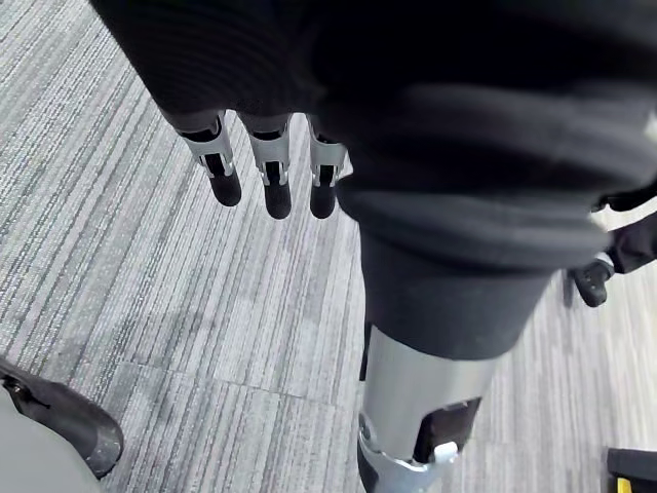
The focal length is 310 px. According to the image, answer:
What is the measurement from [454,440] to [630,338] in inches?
60.26

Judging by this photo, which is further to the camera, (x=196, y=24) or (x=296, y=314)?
(x=296, y=314)

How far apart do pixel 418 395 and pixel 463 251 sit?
41mm

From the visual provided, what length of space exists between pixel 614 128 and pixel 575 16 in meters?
0.020

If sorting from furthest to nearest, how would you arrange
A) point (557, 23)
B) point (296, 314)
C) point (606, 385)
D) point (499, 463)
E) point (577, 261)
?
point (606, 385)
point (499, 463)
point (296, 314)
point (577, 261)
point (557, 23)

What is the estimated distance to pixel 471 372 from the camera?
73mm

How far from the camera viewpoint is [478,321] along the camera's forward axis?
65 millimetres

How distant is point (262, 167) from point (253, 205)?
279 mm

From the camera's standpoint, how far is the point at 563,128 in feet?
0.155

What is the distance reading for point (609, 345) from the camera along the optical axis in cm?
101.9

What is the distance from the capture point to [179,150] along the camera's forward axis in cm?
39.0

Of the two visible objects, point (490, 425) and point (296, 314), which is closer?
point (296, 314)

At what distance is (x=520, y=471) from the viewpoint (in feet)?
2.052

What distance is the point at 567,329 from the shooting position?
2.832 ft

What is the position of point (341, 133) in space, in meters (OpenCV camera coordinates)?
(0.001, -0.024, 0.061)

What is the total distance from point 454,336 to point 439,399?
0.066 ft

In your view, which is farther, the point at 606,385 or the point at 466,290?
the point at 606,385

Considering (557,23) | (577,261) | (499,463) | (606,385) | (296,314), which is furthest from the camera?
(606,385)

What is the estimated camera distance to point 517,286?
2.40 inches

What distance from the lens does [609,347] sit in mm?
1015

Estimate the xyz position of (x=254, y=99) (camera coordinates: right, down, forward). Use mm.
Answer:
(-19, -36, 72)

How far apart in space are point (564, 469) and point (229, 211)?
922 mm

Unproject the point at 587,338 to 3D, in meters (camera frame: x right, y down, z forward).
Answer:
(0.750, 0.246, 0.930)
